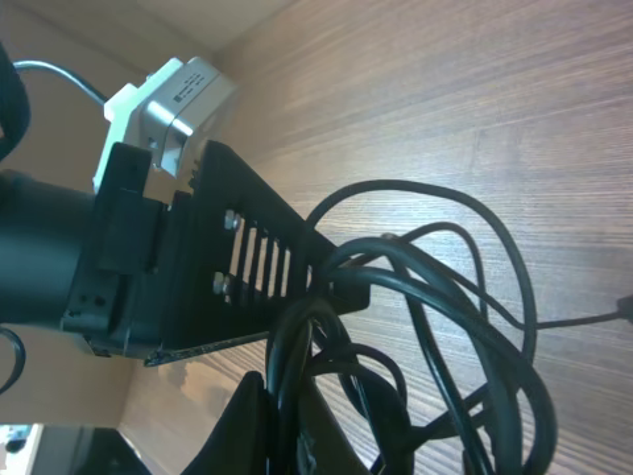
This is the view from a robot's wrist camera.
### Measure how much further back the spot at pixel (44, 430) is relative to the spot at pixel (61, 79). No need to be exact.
roughly 32 inches

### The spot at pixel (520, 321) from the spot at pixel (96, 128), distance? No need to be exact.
roughly 29 inches

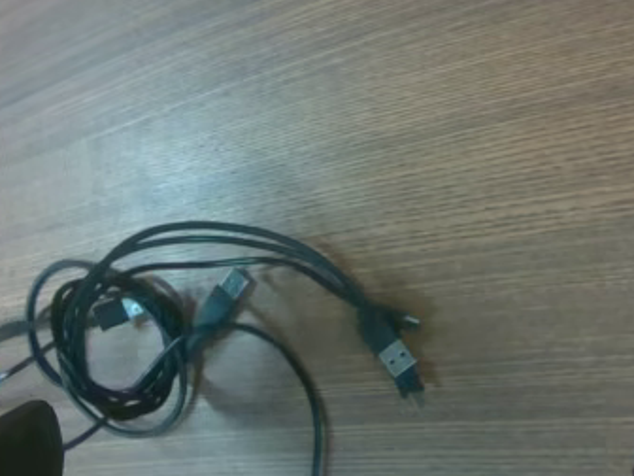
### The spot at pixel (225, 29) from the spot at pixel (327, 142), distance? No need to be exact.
roughly 4 inches

